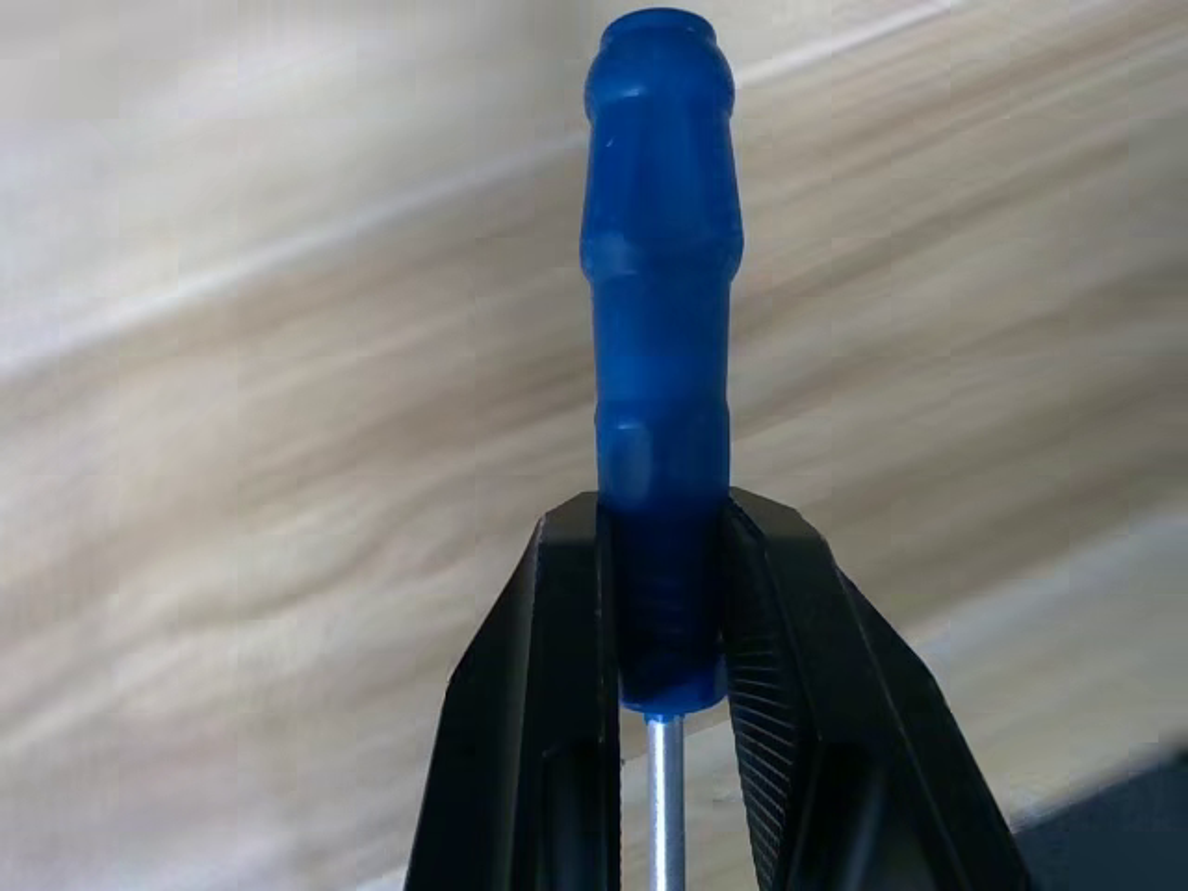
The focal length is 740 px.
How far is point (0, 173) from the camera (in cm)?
16.4
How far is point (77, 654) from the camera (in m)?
0.158
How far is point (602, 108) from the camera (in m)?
0.089
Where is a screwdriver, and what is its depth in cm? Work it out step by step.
Location: (661, 221)
Endpoints: (596, 450), (728, 450)
Size in the image = 728 − 596 = 132 px
Physical size ≈ 1.6 cm
Distance = focal length × physical size / size in the image = 740 × 1.6 / 132 = 9.0 cm
